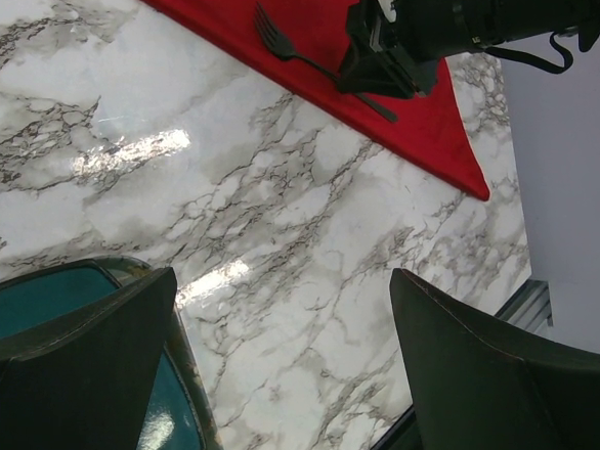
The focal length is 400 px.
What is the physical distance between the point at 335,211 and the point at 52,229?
249 millimetres

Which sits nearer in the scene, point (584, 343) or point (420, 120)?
point (420, 120)

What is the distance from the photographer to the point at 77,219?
263 millimetres

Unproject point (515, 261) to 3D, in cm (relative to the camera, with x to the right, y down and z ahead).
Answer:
(36.2, 6.1, 66.9)

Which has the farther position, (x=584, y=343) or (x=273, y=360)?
(x=584, y=343)

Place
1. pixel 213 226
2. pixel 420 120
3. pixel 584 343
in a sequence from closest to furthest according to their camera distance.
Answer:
pixel 213 226
pixel 420 120
pixel 584 343

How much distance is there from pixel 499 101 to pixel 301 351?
499 millimetres

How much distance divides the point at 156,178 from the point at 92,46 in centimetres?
9.6

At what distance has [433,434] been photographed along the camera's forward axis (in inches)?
4.07

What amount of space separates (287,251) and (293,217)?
0.105 feet

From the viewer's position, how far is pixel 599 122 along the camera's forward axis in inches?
22.84

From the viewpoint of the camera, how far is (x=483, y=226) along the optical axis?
598 mm

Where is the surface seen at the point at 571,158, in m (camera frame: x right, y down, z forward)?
(0.424, -0.105, 0.621)

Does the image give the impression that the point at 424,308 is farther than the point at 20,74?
No

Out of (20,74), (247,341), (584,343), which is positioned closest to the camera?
(20,74)

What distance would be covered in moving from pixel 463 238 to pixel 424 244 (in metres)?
0.093

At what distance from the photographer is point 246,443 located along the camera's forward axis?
34.9 cm

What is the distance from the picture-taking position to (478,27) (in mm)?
261

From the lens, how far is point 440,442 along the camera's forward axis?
98mm

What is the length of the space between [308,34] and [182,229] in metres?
0.221

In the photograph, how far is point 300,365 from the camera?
1.265ft

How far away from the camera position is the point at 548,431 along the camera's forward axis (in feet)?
0.192

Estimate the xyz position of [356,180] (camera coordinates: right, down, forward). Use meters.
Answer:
(0.060, -0.047, 0.427)
